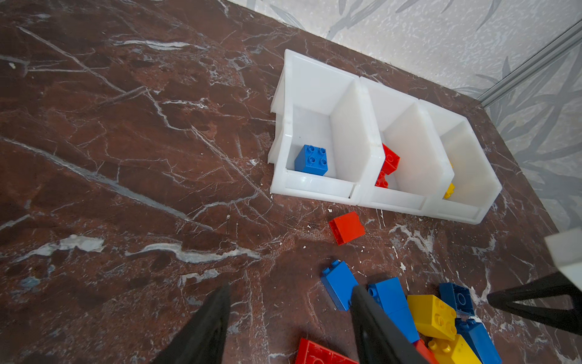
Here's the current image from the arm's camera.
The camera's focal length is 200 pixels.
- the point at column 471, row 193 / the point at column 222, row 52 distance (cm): 49
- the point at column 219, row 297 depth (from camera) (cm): 8
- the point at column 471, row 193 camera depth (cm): 35
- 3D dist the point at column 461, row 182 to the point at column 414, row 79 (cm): 34
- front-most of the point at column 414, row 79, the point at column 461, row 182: point at column 461, row 182
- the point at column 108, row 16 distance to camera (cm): 30
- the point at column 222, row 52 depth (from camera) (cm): 35
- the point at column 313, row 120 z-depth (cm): 35
